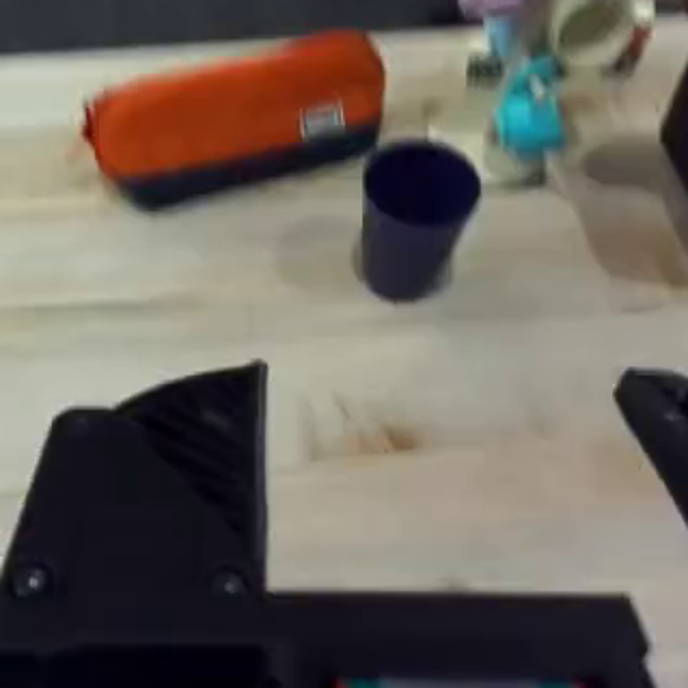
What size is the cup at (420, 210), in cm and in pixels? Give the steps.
Actual size ≈ 10.8 cm
Endpoints: (414, 298), (425, 141)
Size in the image = √((425 − 414)² + (298 − 141)²) = 157 px
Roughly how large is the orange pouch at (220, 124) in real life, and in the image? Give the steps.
Actual size ≈ 23.1 cm
Endpoints: (95, 157), (383, 82)
Size in the image = √((383 − 95)² + (157 − 82)²) = 298 px
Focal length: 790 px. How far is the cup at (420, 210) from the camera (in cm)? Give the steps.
Depth = focal length × actual size ÷ size in the image = 790 × 10.8 ÷ 157 = 54.3 cm
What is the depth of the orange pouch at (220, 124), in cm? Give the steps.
Depth = focal length × actual size ÷ size in the image = 790 × 23.1 ÷ 298 = 61.2 cm
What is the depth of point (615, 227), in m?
0.610
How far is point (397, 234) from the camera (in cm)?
48.9
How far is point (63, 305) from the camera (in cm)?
57.2
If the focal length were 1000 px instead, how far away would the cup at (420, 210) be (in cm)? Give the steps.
Depth = focal length × actual size ÷ size in the image = 1000 × 10.8 ÷ 157 = 68.8 cm
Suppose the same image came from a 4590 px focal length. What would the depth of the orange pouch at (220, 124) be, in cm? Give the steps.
Depth = focal length × actual size ÷ size in the image = 4590 × 23.1 ÷ 298 = 355.8 cm
